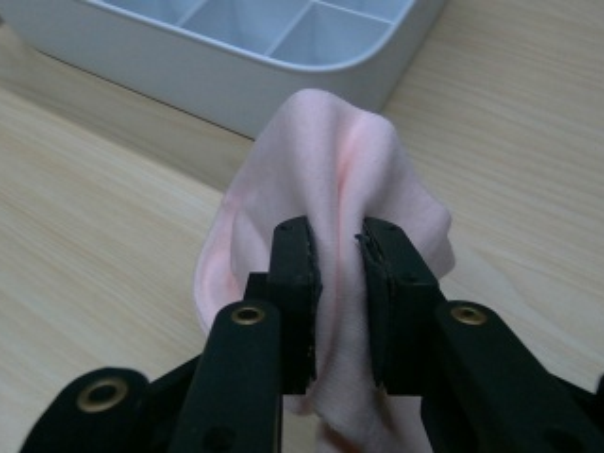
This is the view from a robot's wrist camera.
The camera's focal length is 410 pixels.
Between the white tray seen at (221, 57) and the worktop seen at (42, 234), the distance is 15 cm.
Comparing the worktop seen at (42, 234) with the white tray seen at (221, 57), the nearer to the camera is the white tray.
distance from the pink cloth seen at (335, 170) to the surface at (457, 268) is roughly 14 cm
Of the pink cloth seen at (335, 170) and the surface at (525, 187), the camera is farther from the surface at (525, 187).
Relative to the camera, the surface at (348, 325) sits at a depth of 9 cm.
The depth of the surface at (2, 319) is 22 cm.
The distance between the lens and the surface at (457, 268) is 22 cm.
